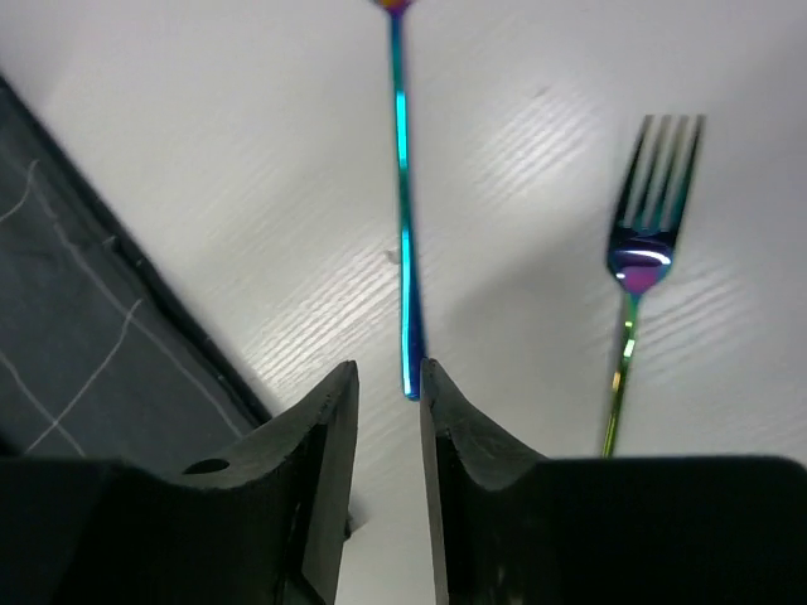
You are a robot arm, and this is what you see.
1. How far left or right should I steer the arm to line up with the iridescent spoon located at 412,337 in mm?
8 mm to the right
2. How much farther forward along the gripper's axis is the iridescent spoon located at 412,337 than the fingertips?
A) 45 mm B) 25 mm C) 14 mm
A
